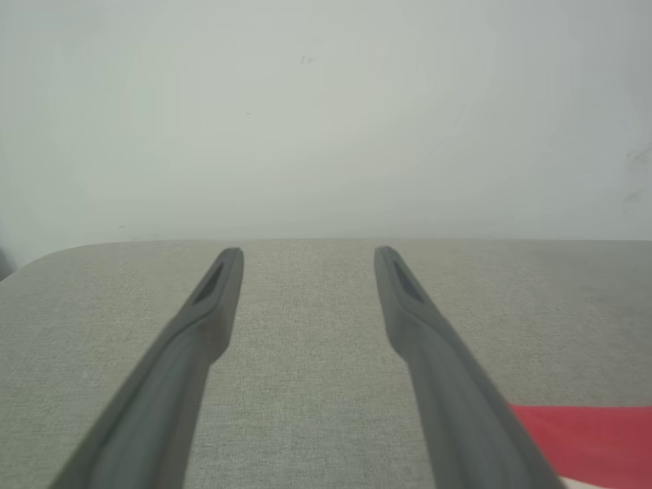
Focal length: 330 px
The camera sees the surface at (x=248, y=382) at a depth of 0.261 m.
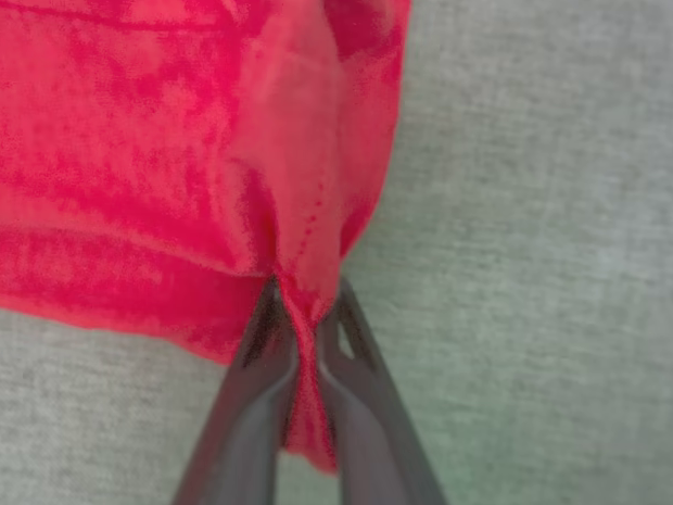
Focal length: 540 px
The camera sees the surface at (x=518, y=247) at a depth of 0.105 m.
